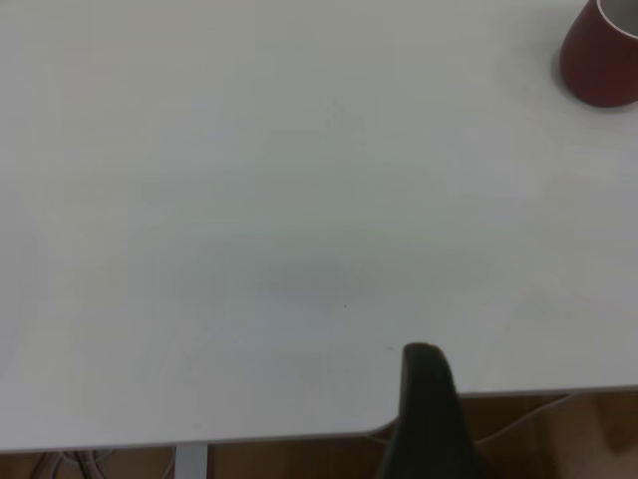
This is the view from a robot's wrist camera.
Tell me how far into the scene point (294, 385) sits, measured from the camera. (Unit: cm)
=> About 45.6 cm
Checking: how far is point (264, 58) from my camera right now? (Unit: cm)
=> About 58.7 cm
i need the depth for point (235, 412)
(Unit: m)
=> About 0.448 m
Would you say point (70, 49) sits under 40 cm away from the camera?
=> No
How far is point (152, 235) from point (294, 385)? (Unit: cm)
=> About 17.3 cm
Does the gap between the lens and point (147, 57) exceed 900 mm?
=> No
